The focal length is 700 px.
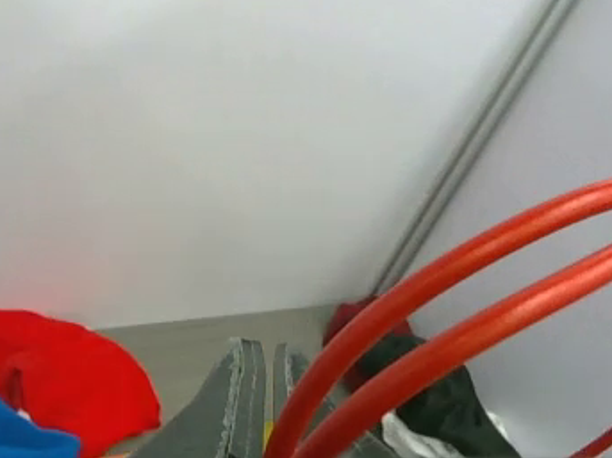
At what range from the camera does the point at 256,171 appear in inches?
33.69

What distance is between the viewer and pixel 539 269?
3.060 feet

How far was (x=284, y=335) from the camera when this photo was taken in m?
1.033

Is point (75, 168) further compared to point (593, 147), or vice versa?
point (593, 147)

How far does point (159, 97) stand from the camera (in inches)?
28.14

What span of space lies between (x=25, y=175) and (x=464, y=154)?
0.592m

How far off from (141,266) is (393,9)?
42.3 centimetres

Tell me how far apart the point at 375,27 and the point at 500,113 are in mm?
263

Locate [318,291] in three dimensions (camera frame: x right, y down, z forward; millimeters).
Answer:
(19, 98, 1096)

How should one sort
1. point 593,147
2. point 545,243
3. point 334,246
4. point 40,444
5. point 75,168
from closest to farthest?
point 40,444 → point 75,168 → point 593,147 → point 545,243 → point 334,246

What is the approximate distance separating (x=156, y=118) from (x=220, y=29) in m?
0.113

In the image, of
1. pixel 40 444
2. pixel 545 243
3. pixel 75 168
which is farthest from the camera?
pixel 545 243

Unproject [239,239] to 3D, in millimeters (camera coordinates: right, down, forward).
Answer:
(-87, 15, 922)

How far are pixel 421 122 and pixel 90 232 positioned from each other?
0.451 m

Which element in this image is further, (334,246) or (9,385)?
(334,246)

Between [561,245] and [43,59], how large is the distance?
650 mm

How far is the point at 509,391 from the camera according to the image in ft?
3.179

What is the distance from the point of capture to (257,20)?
71.4 centimetres

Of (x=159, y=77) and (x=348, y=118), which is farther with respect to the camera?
(x=348, y=118)

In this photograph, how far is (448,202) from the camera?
3.444 ft

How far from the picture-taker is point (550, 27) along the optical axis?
89.6 centimetres

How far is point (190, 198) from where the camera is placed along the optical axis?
2.719 feet

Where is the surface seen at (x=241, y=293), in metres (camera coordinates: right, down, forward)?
(-0.093, 0.093, 1.003)
